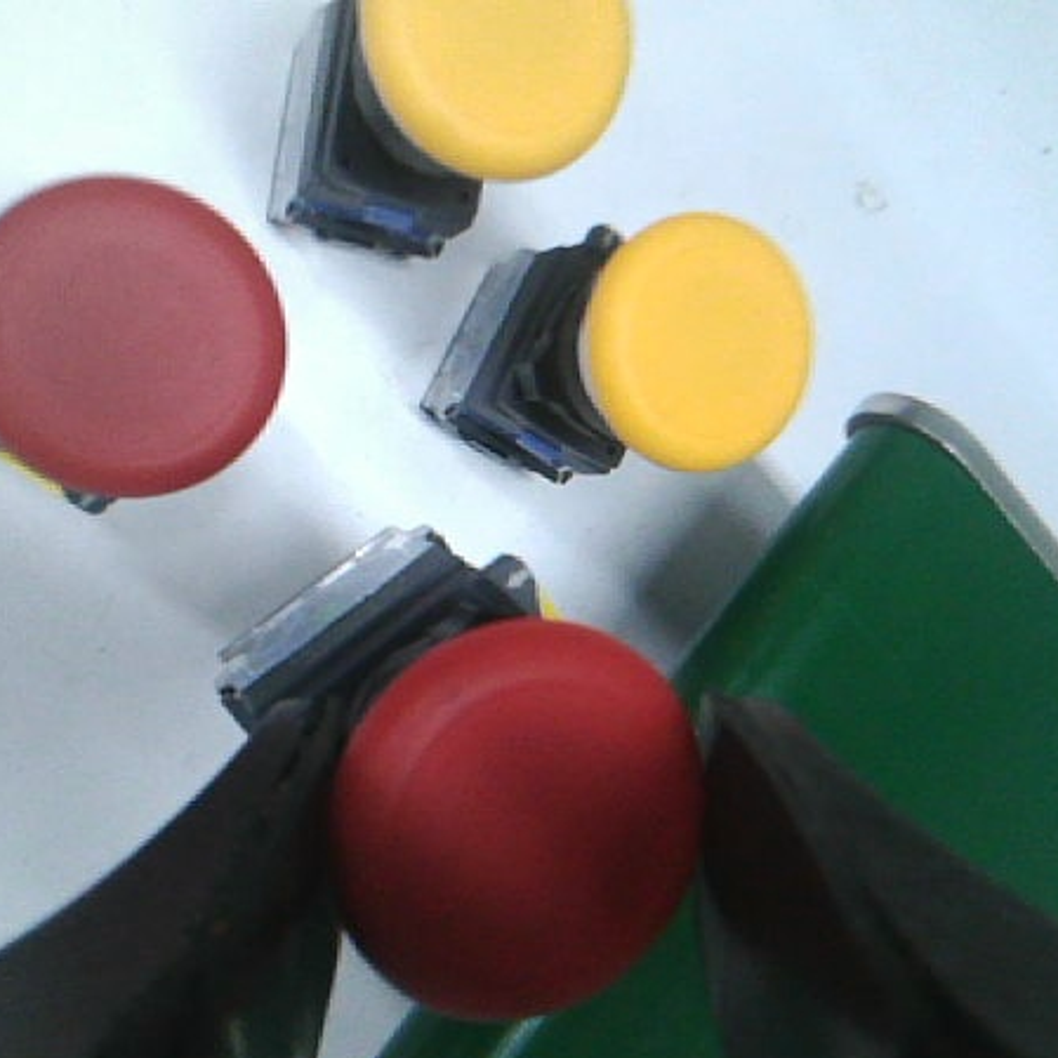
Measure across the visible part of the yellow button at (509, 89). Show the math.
Real size ≈ 3.4 cm
Edges: (378, 89), (620, 89)
Size in the image = 620 - 378 = 242 px
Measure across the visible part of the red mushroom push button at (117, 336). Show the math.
Real size ≈ 3.8 cm
Edges: (38, 471), (197, 201)
Size in the image = √((197 - 38)² + (471 - 201)²) = 313 px
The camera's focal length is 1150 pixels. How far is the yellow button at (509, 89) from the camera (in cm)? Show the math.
Depth = focal length · real size / size in the image = 1150 · 3.4 / 242 = 16.2 cm
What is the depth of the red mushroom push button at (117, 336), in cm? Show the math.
Depth = focal length · real size / size in the image = 1150 · 3.8 / 313 = 14.0 cm
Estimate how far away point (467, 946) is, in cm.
10.8
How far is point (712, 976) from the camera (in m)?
0.118
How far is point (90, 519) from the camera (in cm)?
20.8
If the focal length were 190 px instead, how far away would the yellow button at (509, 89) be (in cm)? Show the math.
Depth = focal length · real size / size in the image = 190 · 3.4 / 242 = 2.7 cm
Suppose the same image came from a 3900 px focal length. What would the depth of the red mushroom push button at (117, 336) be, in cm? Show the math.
Depth = focal length · real size / size in the image = 3900 · 3.8 / 313 = 47.3 cm
